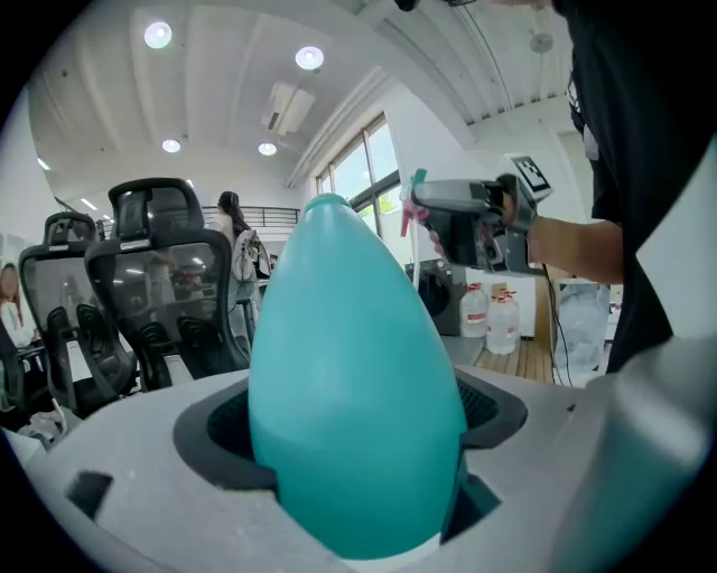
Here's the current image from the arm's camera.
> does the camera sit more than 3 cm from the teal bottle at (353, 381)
yes
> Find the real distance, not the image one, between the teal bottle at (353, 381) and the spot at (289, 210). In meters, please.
about 6.533 m
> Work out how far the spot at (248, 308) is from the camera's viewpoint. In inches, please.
about 31.9 in
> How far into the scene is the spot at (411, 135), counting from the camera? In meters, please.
about 2.241 m
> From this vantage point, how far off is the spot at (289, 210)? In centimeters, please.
about 546.9 cm
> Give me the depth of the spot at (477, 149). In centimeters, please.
about 158.6 cm
